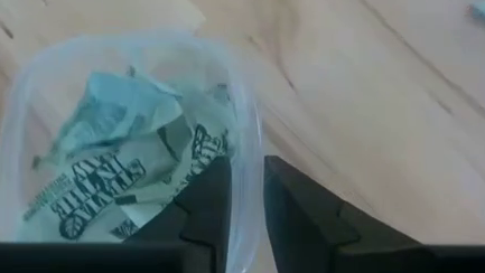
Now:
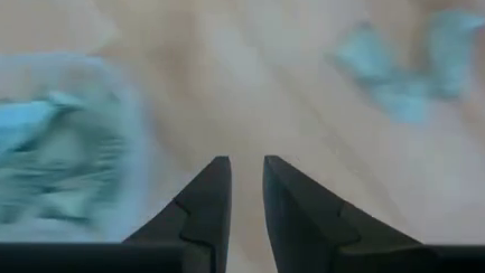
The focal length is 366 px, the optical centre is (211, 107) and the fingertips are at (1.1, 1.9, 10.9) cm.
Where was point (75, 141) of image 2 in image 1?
[157, 139]
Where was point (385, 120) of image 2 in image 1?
out of view
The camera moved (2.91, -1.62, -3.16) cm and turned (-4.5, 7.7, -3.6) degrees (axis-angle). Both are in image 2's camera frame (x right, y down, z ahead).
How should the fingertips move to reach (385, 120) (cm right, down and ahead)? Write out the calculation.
Match in image 1: out of view, so can't triangulate
Depth: about 19.1 cm
Right of the camera = (x - centre x) * depth / focal length = (385 - 211) * 19.1 / 366 = 9.1 cm
Down from the camera = (y - centre y) * depth / focal length = (120 - 107) * 19.1 / 366 = 0.7 cm
Offset = (right, down, depth) - fingertips = (9.1, 0.7, 19.1) - (1.1, 1.9, 10.9) = (8.0, -1.2, 8.2) cm
Between the fingers? no
